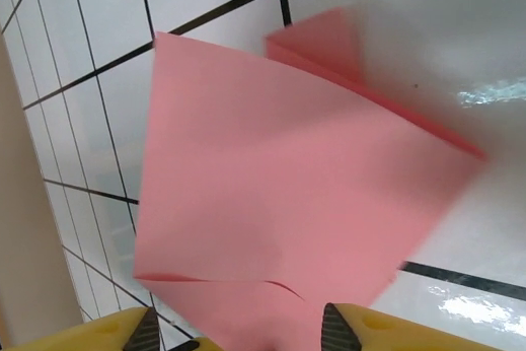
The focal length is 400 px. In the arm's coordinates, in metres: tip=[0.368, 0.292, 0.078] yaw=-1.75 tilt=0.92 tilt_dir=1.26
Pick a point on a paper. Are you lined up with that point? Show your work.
Paper: pixel (291, 193)
Where the gripper would land if lowered straight down: (397, 237)
Gap right in the image ≈ -0.035 m
Gap up in the image ≈ 0.008 m
Image right, in the arm's axes = (cos(yaw), sin(yaw)) = (cos(-1.75), sin(-1.75)) = (-0.178, -0.984)
Image up, in the arm's axes = (-sin(yaw), cos(yaw)) = (0.984, -0.178)
Move = gap right · image right + gap up · image up = -0.035 · (-0.178, -0.984) + 0.008 · (0.984, -0.178) = (0.014, 0.033) m
Target = tip + move = (0.368, 0.292) + (0.014, 0.033) = (0.382, 0.325) m
Length of the move = √(0.014² + 0.033²) = 0.036 m
Lined up (within 0.02 m)? 0.036 ≥ 0.02, so no
